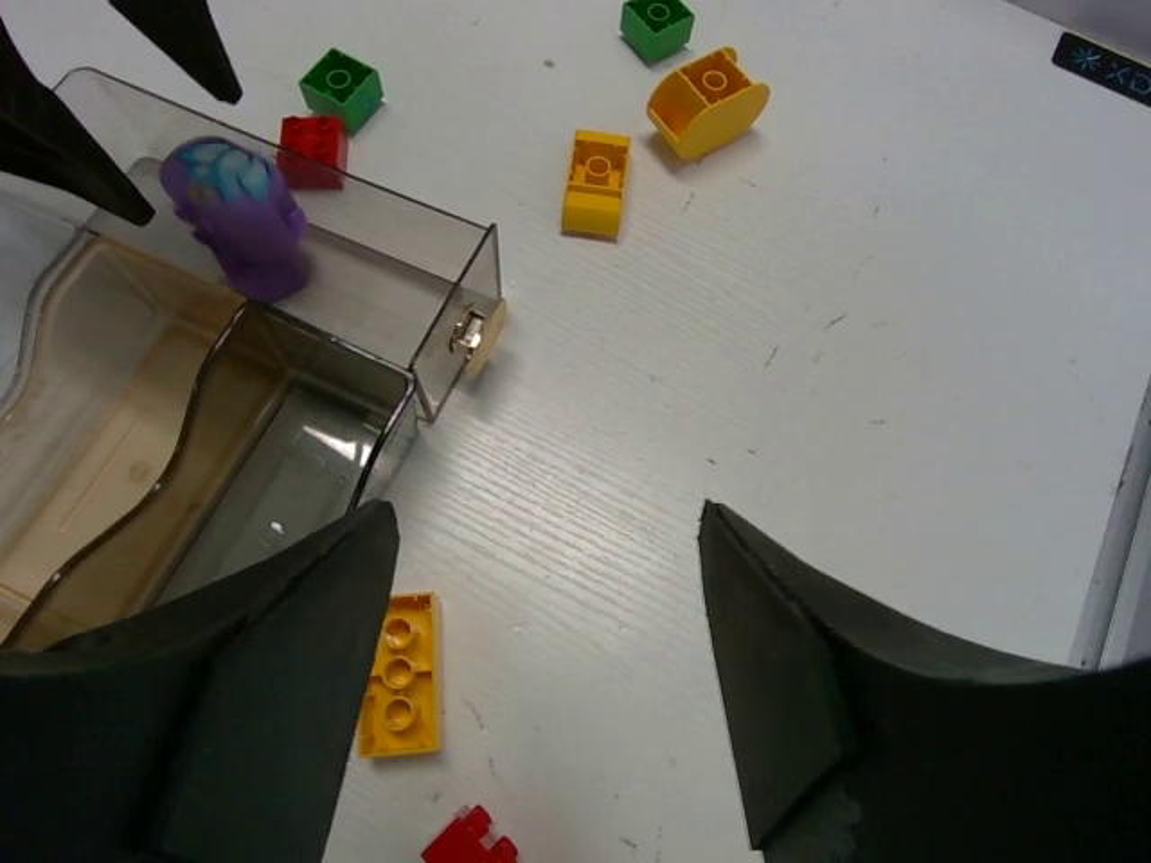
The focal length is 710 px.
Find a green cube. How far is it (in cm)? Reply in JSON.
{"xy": [342, 88], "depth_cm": 39.0}
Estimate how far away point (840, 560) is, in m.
0.340
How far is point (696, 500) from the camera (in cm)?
34.5
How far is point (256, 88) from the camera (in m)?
0.413
